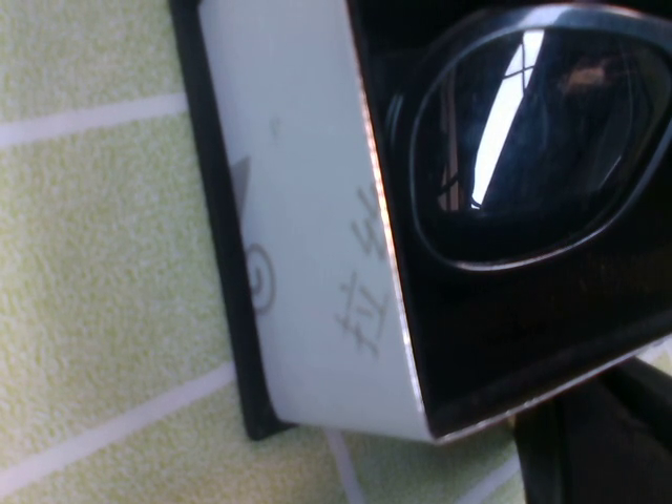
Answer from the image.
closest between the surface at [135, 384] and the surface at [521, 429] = the surface at [135, 384]
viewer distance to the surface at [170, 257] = 0.096 m
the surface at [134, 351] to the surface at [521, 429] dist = 0.068 m
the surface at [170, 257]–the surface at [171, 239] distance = 0.003 m
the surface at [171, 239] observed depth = 0.096 m
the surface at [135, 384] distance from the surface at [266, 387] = 0.020 m
